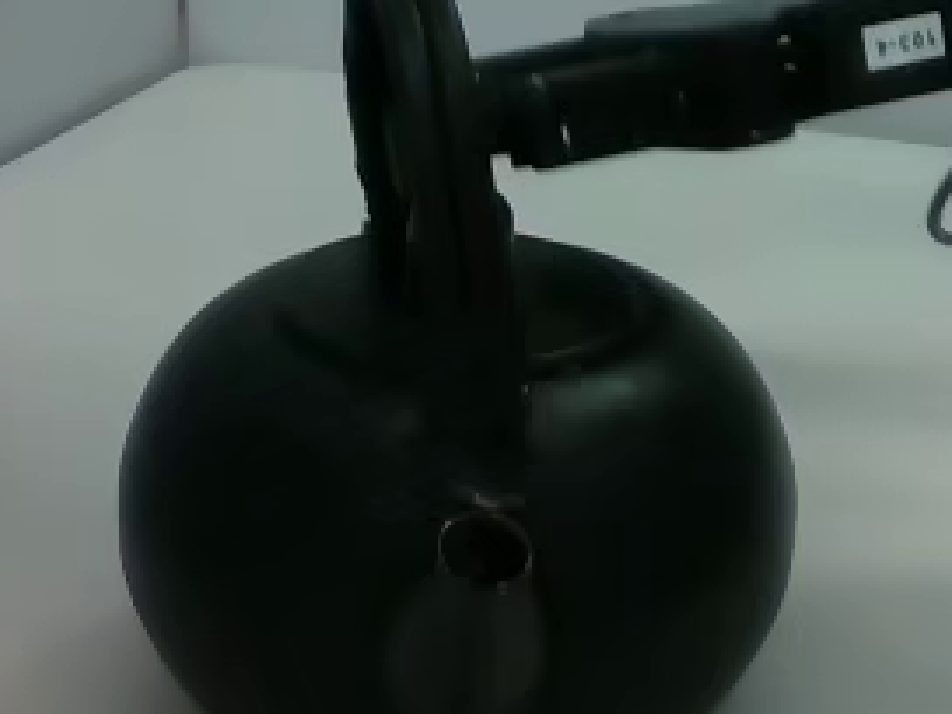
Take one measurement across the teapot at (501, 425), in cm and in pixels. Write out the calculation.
Physical size ~ 11.9 cm
Edge pixels: (230, 294), (785, 562)
Apparent size = sqrt((785 - 230)**2 + (562 - 294)**2) = 616 px
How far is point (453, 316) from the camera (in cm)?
37.8
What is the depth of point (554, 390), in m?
0.38
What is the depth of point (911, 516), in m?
0.53
